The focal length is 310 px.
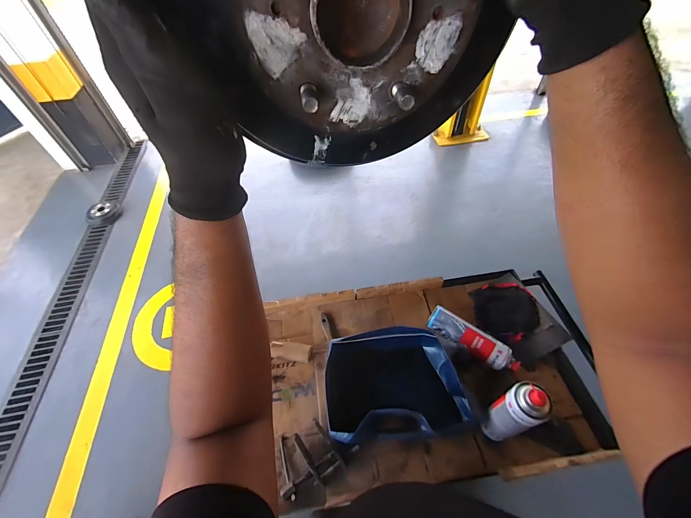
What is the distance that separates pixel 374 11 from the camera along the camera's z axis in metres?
0.204

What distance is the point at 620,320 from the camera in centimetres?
23.1

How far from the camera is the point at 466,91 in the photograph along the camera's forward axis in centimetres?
25.2

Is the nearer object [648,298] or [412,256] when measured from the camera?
[648,298]

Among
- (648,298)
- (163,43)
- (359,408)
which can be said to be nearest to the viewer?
(163,43)

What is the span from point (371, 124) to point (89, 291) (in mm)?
2541

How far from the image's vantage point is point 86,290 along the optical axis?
2.068 m

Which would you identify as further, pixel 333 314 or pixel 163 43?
pixel 333 314

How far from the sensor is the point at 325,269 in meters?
2.083

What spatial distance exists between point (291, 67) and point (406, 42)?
79 millimetres

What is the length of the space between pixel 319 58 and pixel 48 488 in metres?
2.156

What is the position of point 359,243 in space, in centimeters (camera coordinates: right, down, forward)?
(10.5, -11.4, 228.6)

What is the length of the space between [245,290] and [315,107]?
0.518 feet

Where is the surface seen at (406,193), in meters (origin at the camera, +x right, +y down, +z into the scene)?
(0.503, -0.544, 2.519)

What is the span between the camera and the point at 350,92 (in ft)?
0.732

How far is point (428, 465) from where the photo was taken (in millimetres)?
653

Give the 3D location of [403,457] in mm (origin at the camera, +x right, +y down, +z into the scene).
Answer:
(126, 431, 663)

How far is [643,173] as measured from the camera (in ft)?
0.634

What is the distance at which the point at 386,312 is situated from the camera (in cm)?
86.9

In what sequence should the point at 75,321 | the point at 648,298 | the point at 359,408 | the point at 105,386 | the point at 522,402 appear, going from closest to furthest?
the point at 648,298, the point at 522,402, the point at 359,408, the point at 105,386, the point at 75,321

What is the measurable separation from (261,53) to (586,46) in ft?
0.643

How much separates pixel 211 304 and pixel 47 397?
2184mm

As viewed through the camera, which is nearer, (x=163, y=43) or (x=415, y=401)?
(x=163, y=43)
